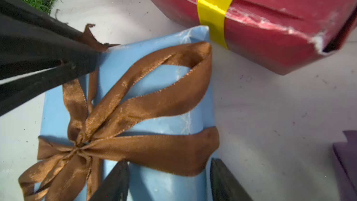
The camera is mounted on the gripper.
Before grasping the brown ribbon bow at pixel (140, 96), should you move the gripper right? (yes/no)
no
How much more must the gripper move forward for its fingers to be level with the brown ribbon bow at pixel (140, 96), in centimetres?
1.6 cm
